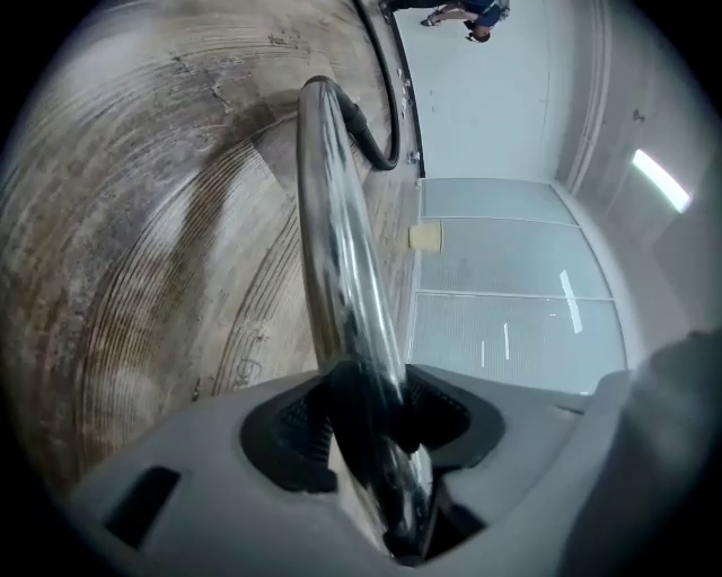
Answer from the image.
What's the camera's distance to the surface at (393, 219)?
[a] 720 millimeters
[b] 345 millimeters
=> a
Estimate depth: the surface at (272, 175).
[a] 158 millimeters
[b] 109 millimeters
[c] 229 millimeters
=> a
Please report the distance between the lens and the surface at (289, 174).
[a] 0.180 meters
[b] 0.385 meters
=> a
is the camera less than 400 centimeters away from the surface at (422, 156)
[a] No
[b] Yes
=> b
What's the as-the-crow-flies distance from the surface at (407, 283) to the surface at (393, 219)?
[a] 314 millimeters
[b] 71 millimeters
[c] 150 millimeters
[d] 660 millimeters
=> d
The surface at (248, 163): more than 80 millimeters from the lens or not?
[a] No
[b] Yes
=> b
